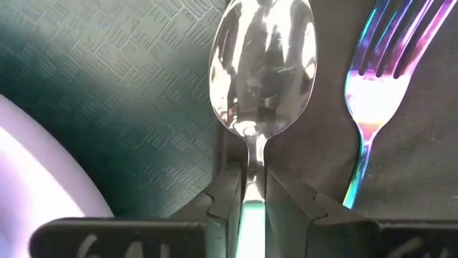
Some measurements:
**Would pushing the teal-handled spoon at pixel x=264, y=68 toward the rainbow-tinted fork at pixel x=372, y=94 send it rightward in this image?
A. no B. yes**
B

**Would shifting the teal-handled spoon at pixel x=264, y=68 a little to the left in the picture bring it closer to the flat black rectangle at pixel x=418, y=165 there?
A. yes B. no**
B

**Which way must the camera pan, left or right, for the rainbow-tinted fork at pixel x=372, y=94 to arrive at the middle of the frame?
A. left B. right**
B

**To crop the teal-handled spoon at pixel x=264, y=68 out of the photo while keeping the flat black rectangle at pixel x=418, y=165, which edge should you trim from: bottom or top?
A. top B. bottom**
A

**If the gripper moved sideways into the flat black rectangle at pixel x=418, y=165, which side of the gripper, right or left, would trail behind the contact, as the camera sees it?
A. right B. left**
B

